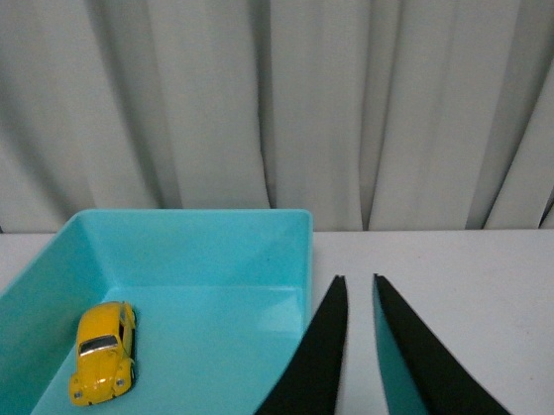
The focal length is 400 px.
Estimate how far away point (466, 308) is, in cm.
43.6
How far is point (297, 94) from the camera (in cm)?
43.2
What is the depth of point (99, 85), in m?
0.411
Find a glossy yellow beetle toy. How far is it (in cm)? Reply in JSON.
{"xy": [102, 351], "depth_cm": 33.4}
